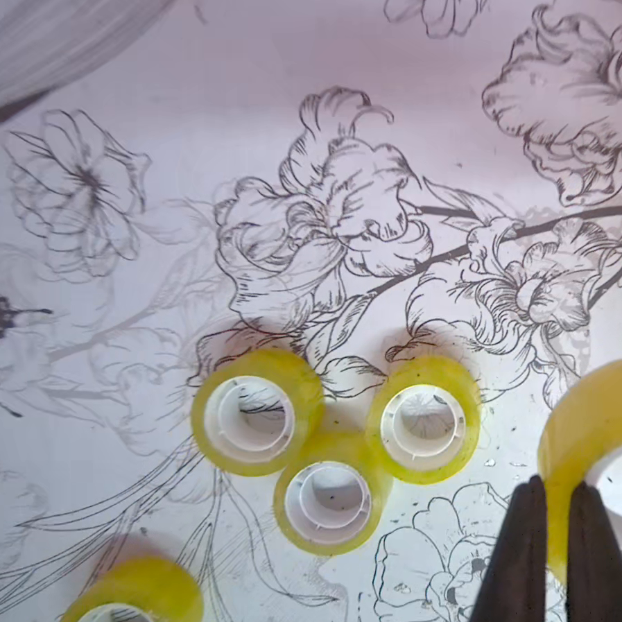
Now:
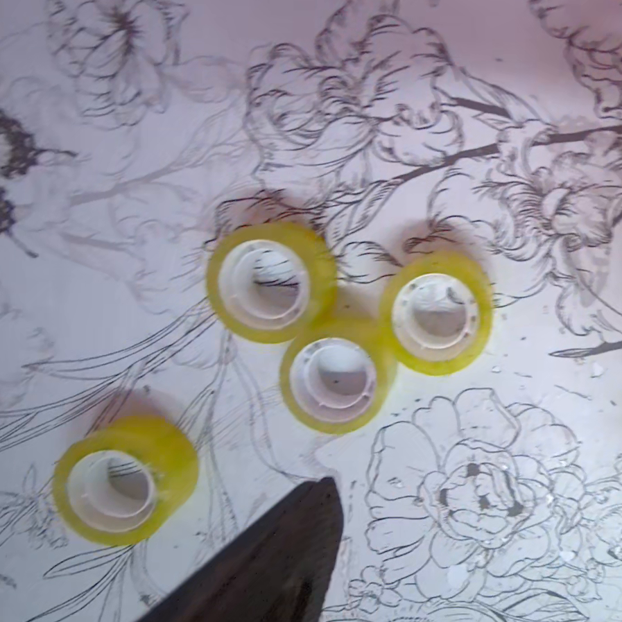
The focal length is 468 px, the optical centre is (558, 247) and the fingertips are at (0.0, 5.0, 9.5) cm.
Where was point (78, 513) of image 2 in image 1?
out of view
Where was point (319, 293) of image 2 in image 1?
[306, 415]
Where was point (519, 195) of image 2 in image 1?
[494, 291]
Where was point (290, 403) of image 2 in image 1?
[287, 530]
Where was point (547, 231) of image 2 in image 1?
[525, 322]
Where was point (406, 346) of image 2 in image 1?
[397, 458]
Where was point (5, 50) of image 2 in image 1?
out of view
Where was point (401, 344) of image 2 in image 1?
[392, 457]
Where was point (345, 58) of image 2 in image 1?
[309, 183]
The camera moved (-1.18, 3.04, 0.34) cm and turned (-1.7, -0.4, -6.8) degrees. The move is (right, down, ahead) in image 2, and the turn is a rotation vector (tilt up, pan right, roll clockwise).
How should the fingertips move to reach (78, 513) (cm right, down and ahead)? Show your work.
Same point in image 1: out of view, so can't triangulate
Depth ≈ 19.5 cm
Right of the camera ≈ -20.1 cm
Down from the camera ≈ 10.5 cm
From the fingertips = (right, down, depth) − fingertips = (-20.1, 10.5, 19.5) − (0.0, 5.0, 9.5) = (-20.1, 5.5, 10.0) cm
Between the fingers? no
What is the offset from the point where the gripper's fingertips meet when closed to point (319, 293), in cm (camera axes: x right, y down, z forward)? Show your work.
Same point in image 1: (306, 415)
Lens distortion: small, but non-square pixels can throw off triangulation
Depth ≈ 19.4 cm
Right of the camera = (x − centre x) × depth / focal length = (319 − 558) × 19.4 / 468 = -9.9 cm
Down from the camera = (y − centre y) × depth / focal length = (293 − 247) × 19.4 / 468 = 1.9 cm
From the fingertips = (right, down, depth) − fingertips = (-9.9, 1.9, 19.4) − (0.0, 5.0, 9.5) = (-9.9, -3.1, 9.9) cm
Between the fingers? no
